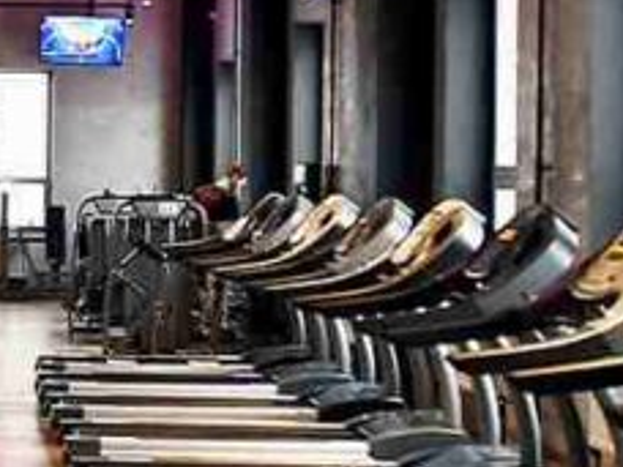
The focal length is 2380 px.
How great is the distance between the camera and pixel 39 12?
2187cm

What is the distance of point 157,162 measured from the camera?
22142 mm

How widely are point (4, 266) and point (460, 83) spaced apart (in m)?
10.6

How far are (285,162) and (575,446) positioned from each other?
32.3 feet

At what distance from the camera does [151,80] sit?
22094 mm

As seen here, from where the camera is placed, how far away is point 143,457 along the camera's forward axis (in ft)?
24.4

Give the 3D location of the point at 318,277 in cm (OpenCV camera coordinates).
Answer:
(2, 14, 760)

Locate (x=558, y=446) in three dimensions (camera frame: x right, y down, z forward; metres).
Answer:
(0.92, 0.80, 9.25)

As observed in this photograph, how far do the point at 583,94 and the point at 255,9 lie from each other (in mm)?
7815

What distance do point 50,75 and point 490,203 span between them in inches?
444

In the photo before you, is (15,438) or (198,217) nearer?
(15,438)

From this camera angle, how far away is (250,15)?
1631 cm

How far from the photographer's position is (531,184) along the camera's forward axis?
9.30 m

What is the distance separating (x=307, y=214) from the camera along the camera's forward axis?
9173 mm

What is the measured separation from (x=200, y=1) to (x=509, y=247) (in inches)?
608

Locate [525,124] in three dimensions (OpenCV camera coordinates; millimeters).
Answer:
(825, -428, 9550)

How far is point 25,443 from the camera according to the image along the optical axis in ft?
31.6

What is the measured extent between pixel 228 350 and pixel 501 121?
2662 millimetres

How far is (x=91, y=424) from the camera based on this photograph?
8.30 m
